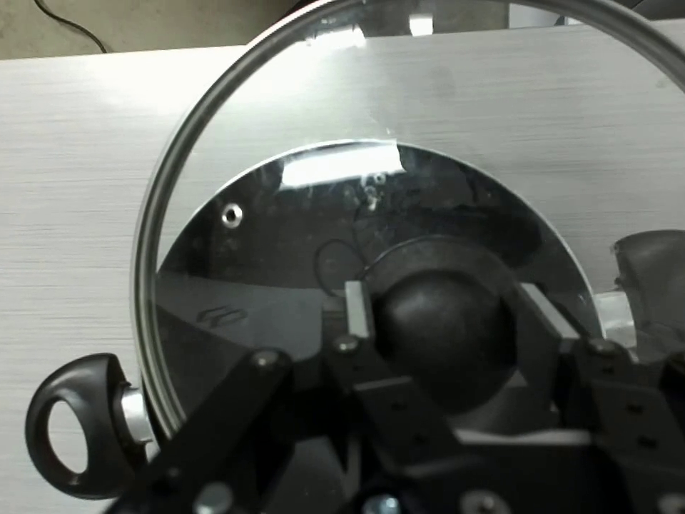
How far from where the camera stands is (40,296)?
40.0cm

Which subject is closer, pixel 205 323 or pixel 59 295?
pixel 205 323

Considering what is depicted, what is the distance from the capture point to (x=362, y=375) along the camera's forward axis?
0.372ft

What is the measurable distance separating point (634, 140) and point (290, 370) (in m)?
0.314

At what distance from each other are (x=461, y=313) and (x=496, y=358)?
0.65 inches

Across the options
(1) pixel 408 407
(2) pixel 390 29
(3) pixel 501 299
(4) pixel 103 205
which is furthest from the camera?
(4) pixel 103 205

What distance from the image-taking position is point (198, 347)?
215 mm

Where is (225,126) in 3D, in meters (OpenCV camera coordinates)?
(-0.047, -0.052, 0.209)

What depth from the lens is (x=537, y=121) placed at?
0.342 meters

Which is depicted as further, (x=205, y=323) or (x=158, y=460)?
(x=205, y=323)

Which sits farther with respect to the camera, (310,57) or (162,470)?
(310,57)

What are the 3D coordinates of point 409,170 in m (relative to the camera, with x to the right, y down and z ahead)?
(0.025, -0.033, 0.197)

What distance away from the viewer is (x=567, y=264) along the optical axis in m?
0.195

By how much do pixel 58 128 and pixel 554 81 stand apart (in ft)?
1.136

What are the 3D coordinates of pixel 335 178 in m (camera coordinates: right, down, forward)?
(-0.003, -0.030, 0.202)

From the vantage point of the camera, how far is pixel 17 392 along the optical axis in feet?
1.353

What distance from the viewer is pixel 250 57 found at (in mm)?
202

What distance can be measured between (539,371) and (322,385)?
6.4 cm

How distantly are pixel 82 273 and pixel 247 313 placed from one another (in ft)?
0.790

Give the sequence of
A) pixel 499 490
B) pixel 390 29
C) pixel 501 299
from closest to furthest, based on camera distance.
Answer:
pixel 499 490 → pixel 501 299 → pixel 390 29

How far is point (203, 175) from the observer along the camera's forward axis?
212 mm

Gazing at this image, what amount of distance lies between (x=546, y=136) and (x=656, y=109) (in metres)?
0.068

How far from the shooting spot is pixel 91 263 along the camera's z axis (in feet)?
1.284
